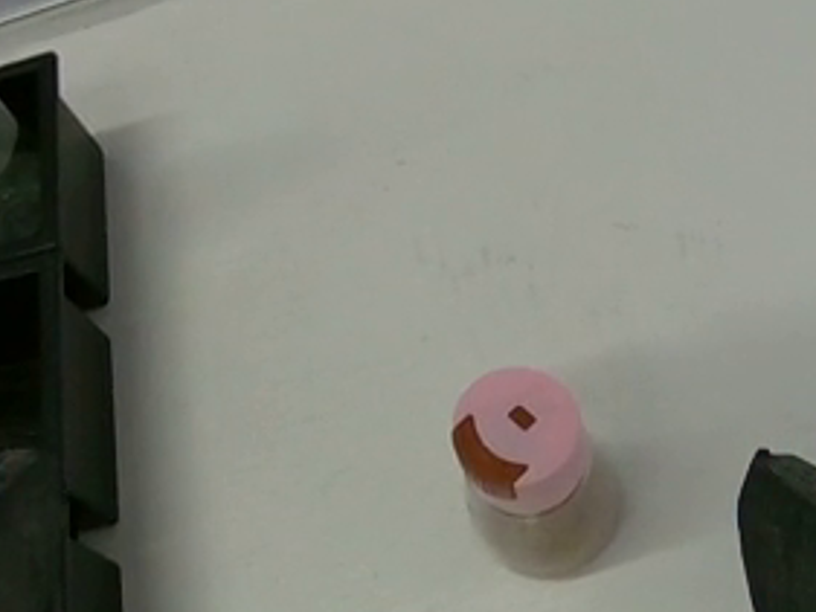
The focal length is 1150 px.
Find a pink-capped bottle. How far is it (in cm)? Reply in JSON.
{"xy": [538, 491], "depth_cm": 41.1}
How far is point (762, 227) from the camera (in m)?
0.538
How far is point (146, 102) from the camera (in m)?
0.659
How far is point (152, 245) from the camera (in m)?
0.615
